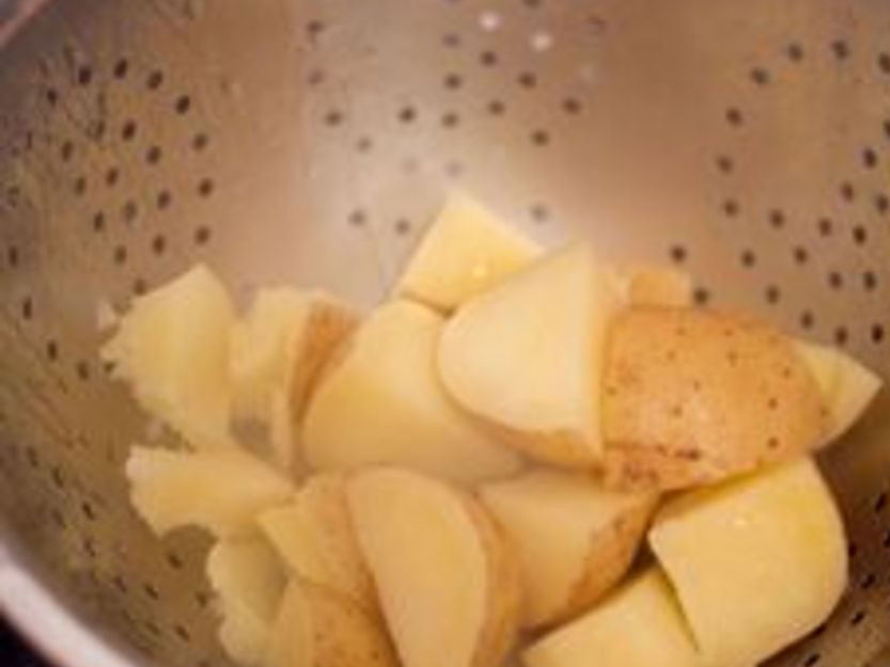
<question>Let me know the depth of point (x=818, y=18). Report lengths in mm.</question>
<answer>about 641 millimetres</answer>
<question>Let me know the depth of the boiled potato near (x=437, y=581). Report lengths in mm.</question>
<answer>about 568 millimetres</answer>
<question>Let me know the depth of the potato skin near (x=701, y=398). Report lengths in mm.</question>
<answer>about 581 millimetres</answer>
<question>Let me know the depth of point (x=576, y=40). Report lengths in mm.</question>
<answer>about 669 millimetres</answer>
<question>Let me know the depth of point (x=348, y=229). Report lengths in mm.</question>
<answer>about 681 millimetres</answer>
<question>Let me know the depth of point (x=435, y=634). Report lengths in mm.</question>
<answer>about 568 millimetres</answer>
